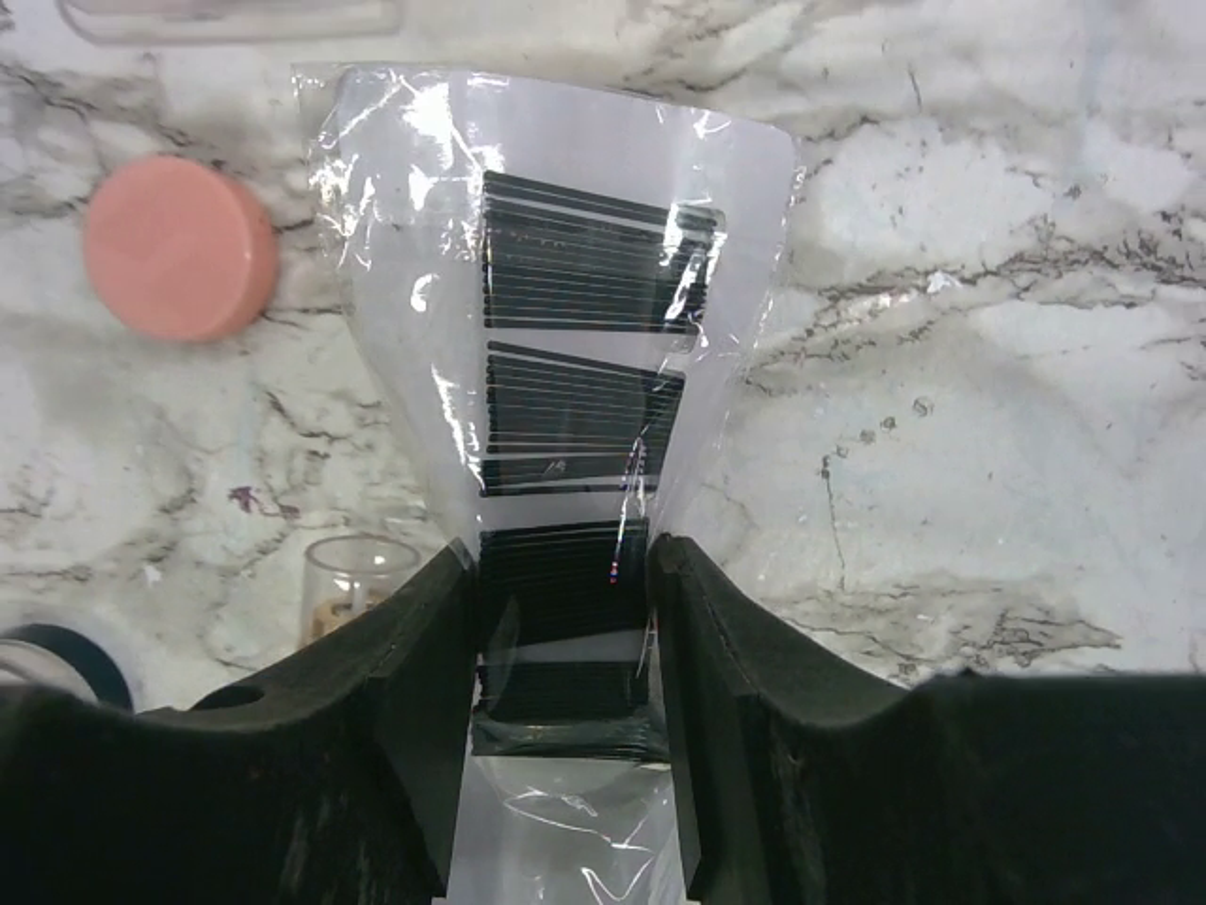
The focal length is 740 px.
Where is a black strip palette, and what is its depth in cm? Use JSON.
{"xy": [575, 259], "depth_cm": 12.4}
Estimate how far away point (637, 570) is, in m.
0.142
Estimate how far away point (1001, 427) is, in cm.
22.8
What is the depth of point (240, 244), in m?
0.220
